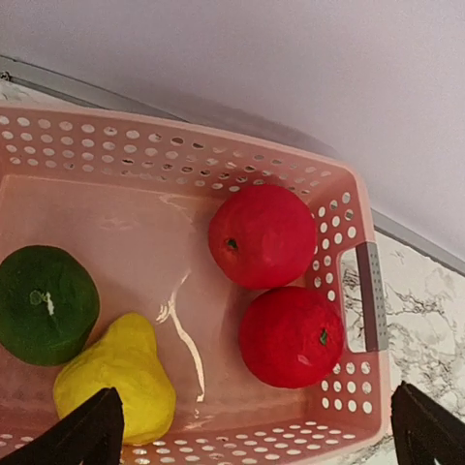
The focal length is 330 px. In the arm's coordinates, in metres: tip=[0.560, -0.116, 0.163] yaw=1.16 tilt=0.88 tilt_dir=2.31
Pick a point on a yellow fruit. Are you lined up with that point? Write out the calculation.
Yellow fruit: at (122, 362)
Spot straight below the gripper: (169, 379)
Error right in the picture ≈ -0.037 m
Error up in the picture ≈ 0.012 m
Picture right, in the arm's axes = (cos(yaw), sin(yaw)) = (cos(1.16), sin(1.16)) = (0.399, 0.917)
Picture up, in the arm's axes = (-sin(yaw), cos(yaw)) = (-0.917, 0.399)
Move = error right * picture right + error up * picture up = -0.037 * (0.399, 0.917) + 0.012 * (-0.917, 0.399) = (-0.026, -0.029) m
New position = tip + move = (0.560, -0.116) + (-0.026, -0.029) = (0.534, -0.145) m
Distance to move = sqrt((-0.026)^2 + (-0.029)^2) = 0.039 m
Lined up (within 0.02 m)? 0.039 >= 0.02, so no
